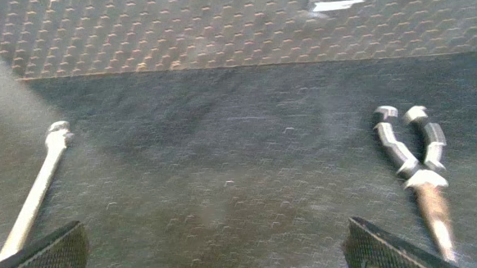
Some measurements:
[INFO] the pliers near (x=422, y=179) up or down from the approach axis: down
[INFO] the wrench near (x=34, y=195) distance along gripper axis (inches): 6.3
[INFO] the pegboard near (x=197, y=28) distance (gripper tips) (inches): 12.0
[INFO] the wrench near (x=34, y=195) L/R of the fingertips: left
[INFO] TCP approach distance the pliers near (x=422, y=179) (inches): 6.7
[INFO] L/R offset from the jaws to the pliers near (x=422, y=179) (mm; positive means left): -212
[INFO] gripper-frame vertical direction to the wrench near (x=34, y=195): down
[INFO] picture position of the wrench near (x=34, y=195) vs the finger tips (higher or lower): higher
